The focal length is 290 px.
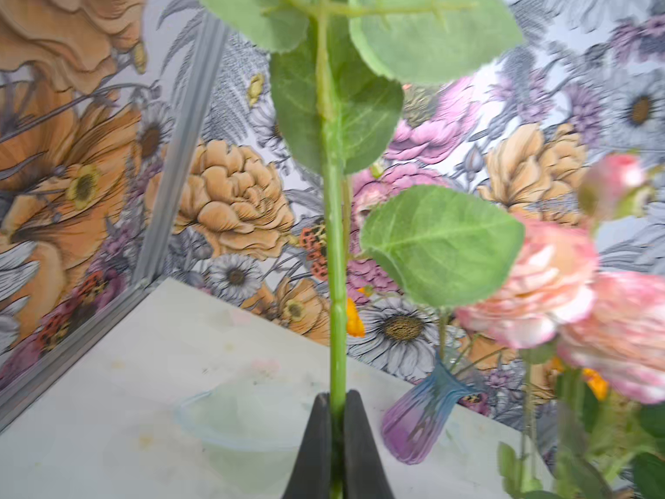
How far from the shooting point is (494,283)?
8.0 cm

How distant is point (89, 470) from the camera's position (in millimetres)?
377

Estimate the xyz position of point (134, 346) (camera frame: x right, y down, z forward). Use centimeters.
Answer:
(-35.4, 16.2, 53.5)

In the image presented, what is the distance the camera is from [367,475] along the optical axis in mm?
64

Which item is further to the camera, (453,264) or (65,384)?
(65,384)

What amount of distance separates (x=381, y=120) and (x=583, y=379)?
0.225m

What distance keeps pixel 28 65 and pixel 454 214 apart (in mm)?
402

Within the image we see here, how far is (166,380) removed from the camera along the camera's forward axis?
514 millimetres

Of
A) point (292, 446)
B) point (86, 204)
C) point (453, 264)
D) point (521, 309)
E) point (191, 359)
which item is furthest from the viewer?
point (191, 359)

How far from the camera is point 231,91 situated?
1.931 feet

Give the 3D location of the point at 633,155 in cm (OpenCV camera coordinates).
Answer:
(65.1, -19.0, 61.6)

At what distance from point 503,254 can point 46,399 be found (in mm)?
586

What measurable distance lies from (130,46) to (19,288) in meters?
0.324

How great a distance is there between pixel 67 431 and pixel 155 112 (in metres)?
0.452

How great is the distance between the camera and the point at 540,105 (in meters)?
0.588

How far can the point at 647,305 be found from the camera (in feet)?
0.476

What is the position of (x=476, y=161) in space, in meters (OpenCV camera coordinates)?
(0.316, -0.181, 0.630)

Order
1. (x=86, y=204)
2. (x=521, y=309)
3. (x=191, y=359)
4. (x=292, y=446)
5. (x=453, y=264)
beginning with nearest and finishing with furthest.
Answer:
(x=453, y=264) → (x=521, y=309) → (x=86, y=204) → (x=292, y=446) → (x=191, y=359)

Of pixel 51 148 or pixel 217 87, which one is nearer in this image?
pixel 51 148

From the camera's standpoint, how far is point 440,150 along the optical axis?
2.048 feet

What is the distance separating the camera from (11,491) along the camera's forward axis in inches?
13.16

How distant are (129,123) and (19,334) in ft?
1.049
